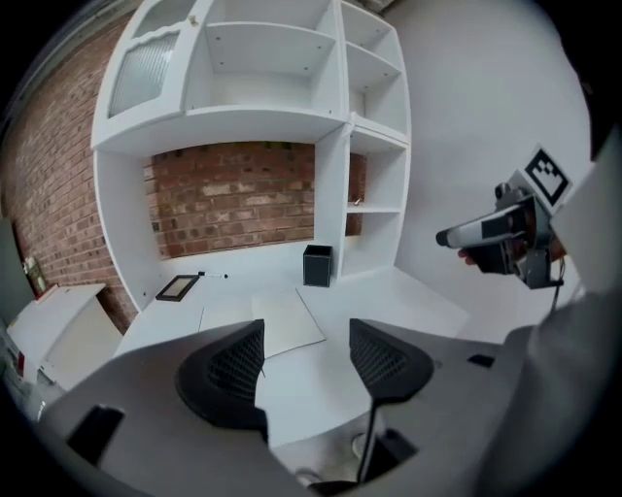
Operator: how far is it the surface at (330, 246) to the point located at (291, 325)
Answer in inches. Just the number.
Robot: 12
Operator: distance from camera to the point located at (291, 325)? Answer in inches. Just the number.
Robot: 14
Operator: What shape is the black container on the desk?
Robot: Roughly a box, open at the top
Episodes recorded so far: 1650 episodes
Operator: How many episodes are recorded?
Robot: So far, 1650 episodes have been recorded.
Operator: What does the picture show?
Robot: A wide-angle view past gripper fingers of a white desk with shelves above it, brick wall behind, and a second hand-held device on the right.
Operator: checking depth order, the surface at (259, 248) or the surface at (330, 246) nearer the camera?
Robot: surface at (330, 246)
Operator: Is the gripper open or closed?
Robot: The gripper at the bottom is open, with a gap between its two fingers.
